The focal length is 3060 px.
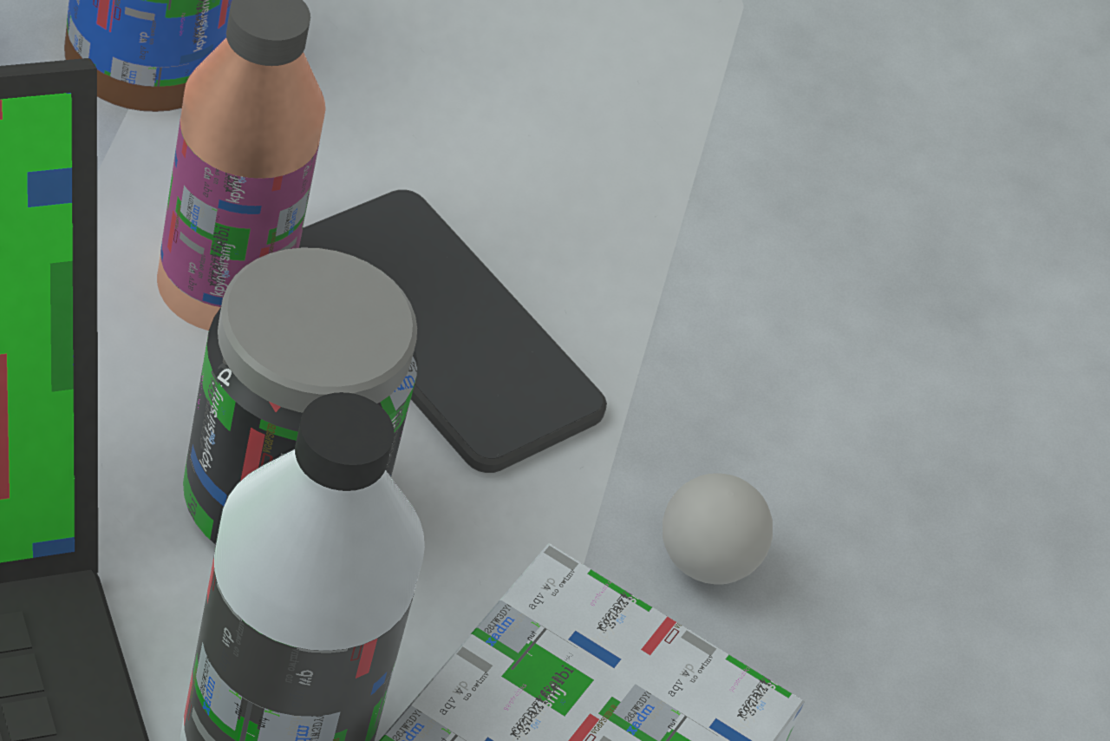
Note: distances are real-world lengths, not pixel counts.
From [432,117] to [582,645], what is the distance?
319 mm

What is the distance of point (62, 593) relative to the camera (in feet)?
3.643

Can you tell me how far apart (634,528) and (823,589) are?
3.06 inches

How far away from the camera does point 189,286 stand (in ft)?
3.972

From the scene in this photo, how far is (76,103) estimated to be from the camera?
1029 millimetres

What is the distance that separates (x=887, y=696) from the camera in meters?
1.170

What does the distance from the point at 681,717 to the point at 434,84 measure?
1.223 ft

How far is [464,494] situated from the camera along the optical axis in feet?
3.919

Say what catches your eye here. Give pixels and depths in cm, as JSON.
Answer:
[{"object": "phone", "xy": [466, 336], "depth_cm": 123.9}]

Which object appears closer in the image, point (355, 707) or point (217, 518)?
point (355, 707)

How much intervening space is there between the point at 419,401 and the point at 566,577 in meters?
0.129

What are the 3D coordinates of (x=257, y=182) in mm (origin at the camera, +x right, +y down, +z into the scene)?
(-113, -71, 1163)

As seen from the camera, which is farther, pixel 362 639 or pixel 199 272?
pixel 199 272

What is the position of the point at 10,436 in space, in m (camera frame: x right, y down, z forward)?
(-0.192, 0.023, 1.080)

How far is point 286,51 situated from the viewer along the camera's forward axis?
3.712 feet

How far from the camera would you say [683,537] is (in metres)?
1.164

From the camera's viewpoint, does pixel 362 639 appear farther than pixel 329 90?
No

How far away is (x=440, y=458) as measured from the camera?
120.4 cm
